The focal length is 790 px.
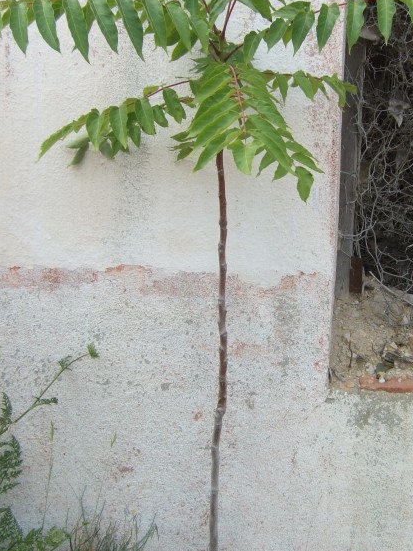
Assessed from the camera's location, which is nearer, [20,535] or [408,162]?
[20,535]

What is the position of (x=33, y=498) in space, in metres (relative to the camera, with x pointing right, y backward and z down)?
(-0.65, -3.09, 0.84)

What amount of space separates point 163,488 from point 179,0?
1.75 meters

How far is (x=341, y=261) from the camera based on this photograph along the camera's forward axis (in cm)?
333

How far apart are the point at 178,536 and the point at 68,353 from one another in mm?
801

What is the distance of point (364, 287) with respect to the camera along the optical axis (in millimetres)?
3361

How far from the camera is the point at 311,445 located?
2925mm

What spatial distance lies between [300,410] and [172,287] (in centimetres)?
65

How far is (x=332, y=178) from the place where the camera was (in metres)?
2.81

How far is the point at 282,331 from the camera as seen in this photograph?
2.90 m

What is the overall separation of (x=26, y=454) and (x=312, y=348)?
1147 mm

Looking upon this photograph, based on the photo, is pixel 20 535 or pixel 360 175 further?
pixel 360 175

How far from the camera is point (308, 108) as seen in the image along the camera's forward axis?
2775 millimetres

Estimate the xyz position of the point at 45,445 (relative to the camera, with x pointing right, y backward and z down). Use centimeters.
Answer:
(-60, -306, 64)

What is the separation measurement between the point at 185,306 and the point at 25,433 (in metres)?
0.77

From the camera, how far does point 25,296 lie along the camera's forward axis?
2998mm

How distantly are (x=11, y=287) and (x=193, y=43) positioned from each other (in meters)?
1.17

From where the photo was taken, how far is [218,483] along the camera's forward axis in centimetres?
294

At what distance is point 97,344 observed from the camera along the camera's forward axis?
9.80 feet

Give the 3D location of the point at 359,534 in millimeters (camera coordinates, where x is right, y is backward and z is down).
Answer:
(569, -2944, 958)
